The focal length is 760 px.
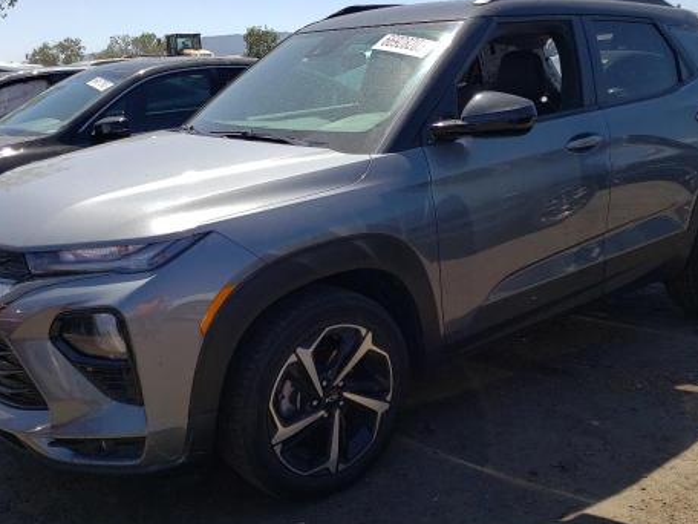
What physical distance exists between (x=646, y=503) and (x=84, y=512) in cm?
209

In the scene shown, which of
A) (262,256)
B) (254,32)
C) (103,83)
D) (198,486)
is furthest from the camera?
(254,32)

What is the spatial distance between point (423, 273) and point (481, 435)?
877 mm

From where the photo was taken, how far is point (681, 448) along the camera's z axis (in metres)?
3.19

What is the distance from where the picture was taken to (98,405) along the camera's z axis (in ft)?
7.94

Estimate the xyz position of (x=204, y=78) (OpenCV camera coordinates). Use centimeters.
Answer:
(-120, -152, 629)

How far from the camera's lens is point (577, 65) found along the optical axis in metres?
3.66

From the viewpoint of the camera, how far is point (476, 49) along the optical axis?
321cm

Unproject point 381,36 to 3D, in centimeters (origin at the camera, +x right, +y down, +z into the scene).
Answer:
(15, -105, 350)

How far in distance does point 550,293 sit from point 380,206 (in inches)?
44.6

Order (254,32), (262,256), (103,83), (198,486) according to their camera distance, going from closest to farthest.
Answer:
(262,256) → (198,486) → (103,83) → (254,32)

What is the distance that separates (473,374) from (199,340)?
1.97 meters

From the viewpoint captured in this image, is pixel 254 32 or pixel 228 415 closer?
pixel 228 415

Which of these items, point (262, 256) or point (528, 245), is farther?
point (528, 245)

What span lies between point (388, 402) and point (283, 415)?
476 millimetres

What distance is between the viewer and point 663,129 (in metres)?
3.91

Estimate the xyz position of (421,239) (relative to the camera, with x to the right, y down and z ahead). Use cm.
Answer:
(28, -9, 291)

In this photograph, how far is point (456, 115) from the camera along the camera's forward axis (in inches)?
122

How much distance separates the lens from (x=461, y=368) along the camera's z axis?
4.06 meters

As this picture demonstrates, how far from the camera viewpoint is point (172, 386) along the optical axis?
7.93 feet

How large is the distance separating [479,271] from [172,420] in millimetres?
1381

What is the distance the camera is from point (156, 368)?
238 cm

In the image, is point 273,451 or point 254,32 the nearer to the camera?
point 273,451
